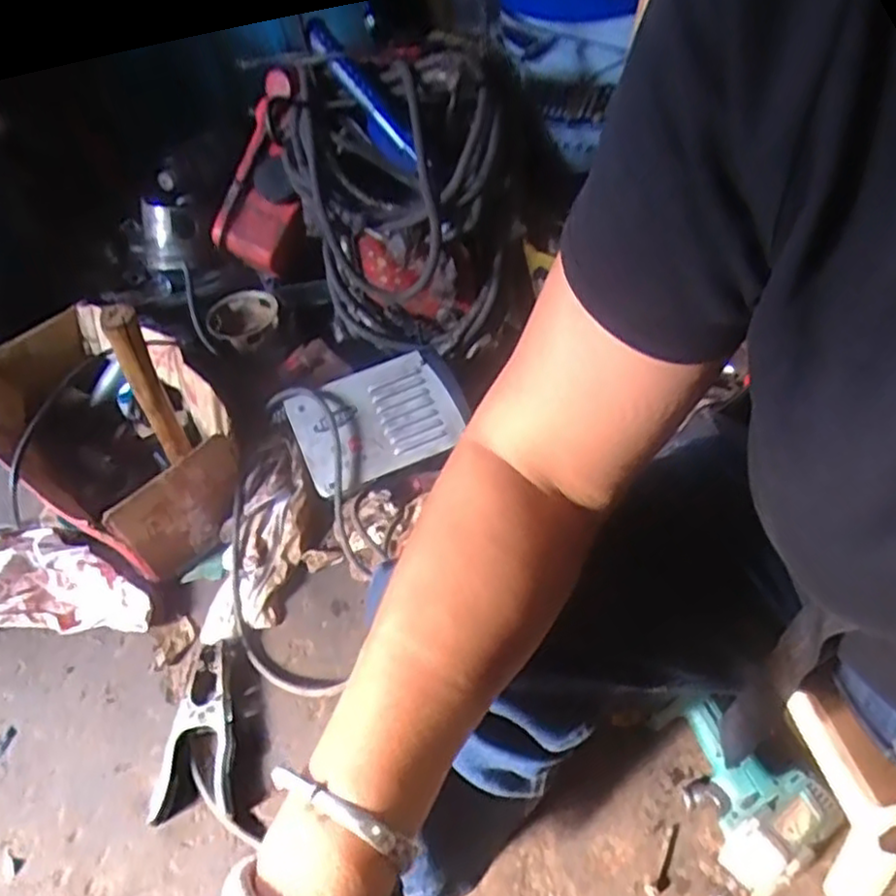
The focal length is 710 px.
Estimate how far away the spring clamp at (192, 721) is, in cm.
81.4
